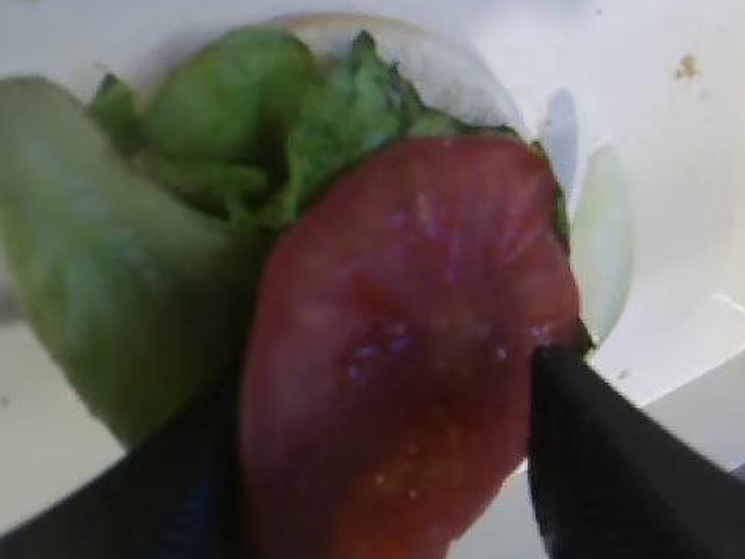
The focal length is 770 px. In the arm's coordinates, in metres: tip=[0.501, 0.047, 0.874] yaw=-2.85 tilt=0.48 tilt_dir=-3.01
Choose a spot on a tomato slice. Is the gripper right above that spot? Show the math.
Tomato slice: at (400, 356)
Spot straight below the gripper: (408, 403)
Offset right in the picture ~ -0.007 m
Offset up in the picture ~ 0.018 m
Picture right, in the arm's axes = (cos(yaw), sin(yaw)) = (cos(-2.85), sin(-2.85)) = (-0.958, -0.287)
Picture up, in the arm's axes = (-sin(yaw), cos(yaw)) = (0.287, -0.958)
Move = offset right * picture right + offset up * picture up = -0.007 * (-0.958, -0.287) + 0.018 * (0.287, -0.958) = (0.012, -0.015) m
Goal = tip + move = (0.501, 0.047) + (0.012, -0.015) = (0.513, 0.032) m
Distance to move = sqrt(0.012**2 + (-0.015)**2) = 0.019 m
Lined up (within 0.02 m)? 0.019 < 0.02, so yes
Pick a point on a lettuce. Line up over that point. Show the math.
Lettuce: at (85, 279)
Spot straight below the gripper: (408, 403)
Offset right in the picture ~ -0.042 m
Offset up in the picture ~ 0.028 m
Picture right, in the arm's axes = (cos(yaw), sin(yaw)) = (cos(-2.85), sin(-2.85)) = (-0.958, -0.287)
Picture up, in the arm's axes = (-sin(yaw), cos(yaw)) = (0.287, -0.958)
Move = offset right * picture right + offset up * picture up = -0.042 * (-0.958, -0.287) + 0.028 * (0.287, -0.958) = (0.048, -0.015) m
Goal = tip + move = (0.501, 0.047) + (0.048, -0.015) = (0.549, 0.032) m
Distance to move = sqrt(0.048**2 + (-0.015)**2) = 0.050 m
Already lined up (within 0.02 m)? 0.050 >= 0.02, so no
